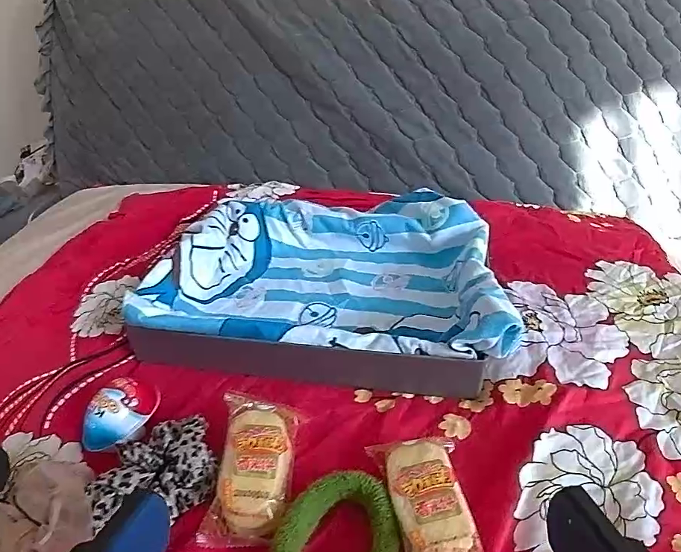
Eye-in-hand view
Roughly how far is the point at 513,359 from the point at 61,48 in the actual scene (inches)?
28.5 in

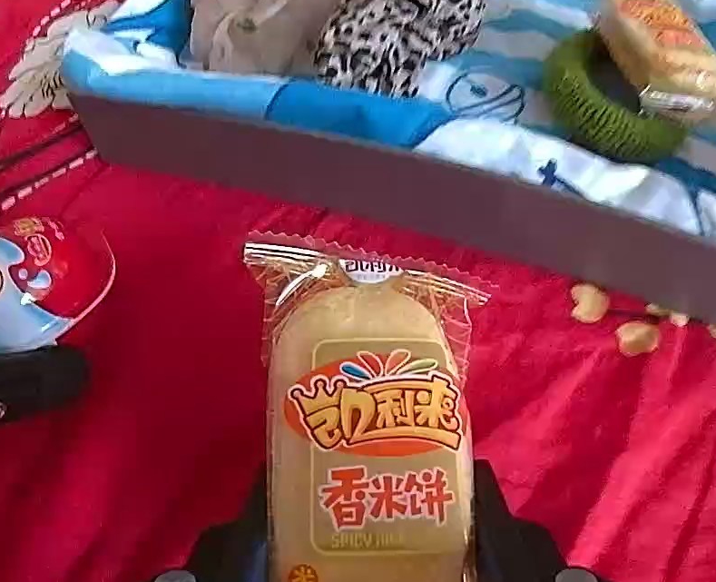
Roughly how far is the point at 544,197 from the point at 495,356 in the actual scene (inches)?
1.9 in

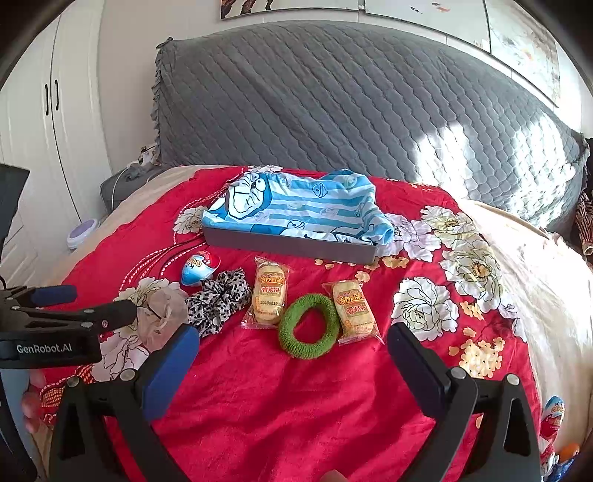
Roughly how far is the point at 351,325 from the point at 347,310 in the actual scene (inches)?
0.8 in

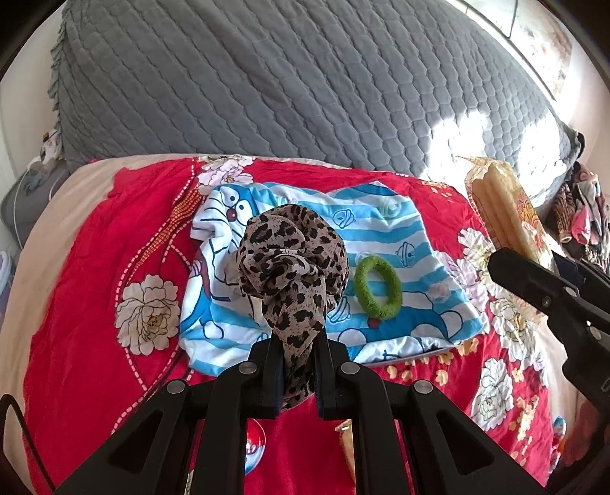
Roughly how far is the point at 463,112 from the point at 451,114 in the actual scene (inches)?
1.8 in

